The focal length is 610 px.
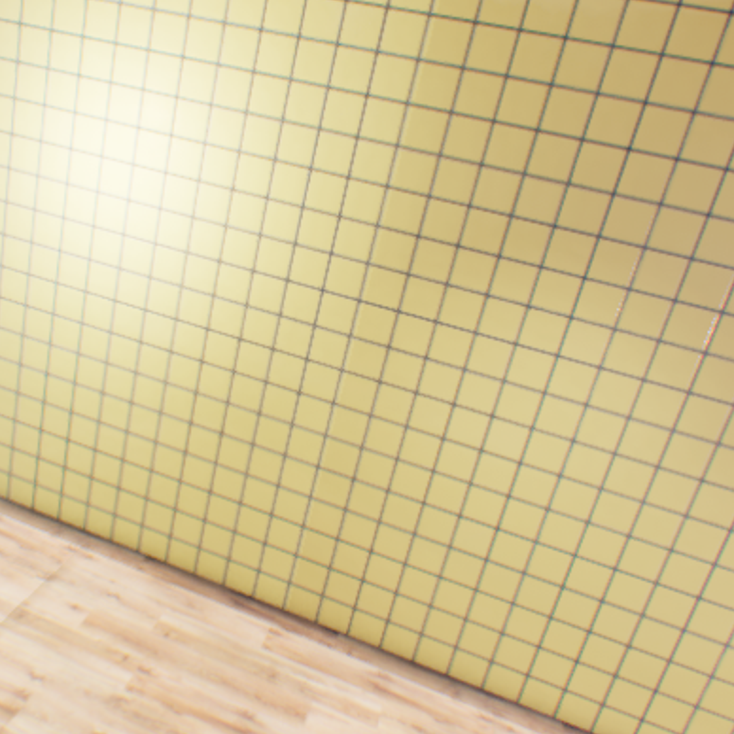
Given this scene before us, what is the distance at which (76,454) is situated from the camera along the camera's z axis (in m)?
4.39

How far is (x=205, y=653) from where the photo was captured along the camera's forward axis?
3913mm

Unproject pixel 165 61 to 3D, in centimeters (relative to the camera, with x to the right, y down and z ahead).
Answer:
(-123, -186, 340)

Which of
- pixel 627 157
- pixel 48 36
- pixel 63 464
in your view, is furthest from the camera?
pixel 63 464

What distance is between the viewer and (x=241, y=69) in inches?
132

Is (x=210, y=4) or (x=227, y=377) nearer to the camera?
(x=210, y=4)

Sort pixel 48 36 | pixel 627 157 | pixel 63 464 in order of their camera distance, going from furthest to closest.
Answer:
pixel 63 464, pixel 48 36, pixel 627 157

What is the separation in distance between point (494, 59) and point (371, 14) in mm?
713

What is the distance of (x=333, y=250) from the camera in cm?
359

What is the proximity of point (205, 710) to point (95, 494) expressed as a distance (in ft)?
5.66

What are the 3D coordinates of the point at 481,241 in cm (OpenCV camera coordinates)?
(63, -72, 343)

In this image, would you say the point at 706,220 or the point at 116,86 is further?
the point at 116,86

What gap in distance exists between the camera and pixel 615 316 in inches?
135

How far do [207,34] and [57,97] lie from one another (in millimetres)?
1112

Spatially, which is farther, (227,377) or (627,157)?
(227,377)

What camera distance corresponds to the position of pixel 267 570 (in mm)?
4365

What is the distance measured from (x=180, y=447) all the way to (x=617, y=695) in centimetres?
318

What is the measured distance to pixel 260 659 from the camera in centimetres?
400

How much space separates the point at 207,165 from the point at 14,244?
5.21 ft

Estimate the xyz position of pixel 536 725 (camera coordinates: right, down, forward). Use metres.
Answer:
(1.03, 2.22, 4.18)

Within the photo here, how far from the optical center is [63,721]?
327 cm

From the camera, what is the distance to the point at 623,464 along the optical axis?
3683mm

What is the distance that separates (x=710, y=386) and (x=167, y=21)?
3705mm
